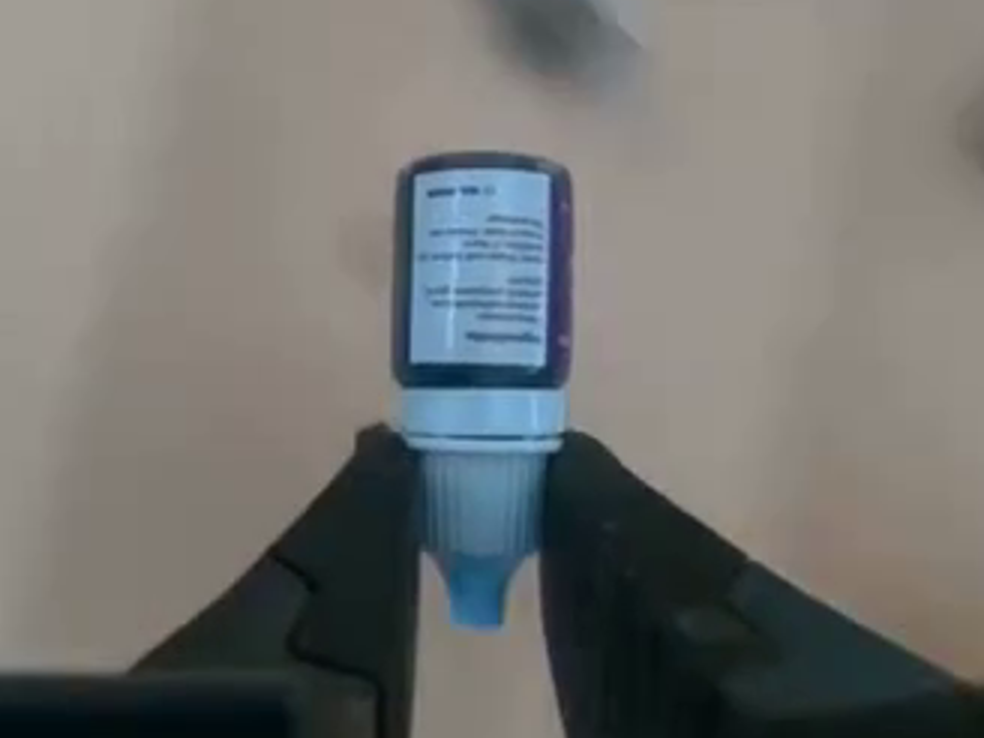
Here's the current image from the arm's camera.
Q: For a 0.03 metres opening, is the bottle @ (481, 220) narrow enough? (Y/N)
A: Y
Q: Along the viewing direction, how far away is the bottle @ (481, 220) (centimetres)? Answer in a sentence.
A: The bottle @ (481, 220) has a depth from the camera of 9.5 centimetres.
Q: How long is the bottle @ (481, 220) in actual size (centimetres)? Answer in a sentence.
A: Based on the photo, the length of the bottle @ (481, 220) is estimated at 4.7 centimetres.
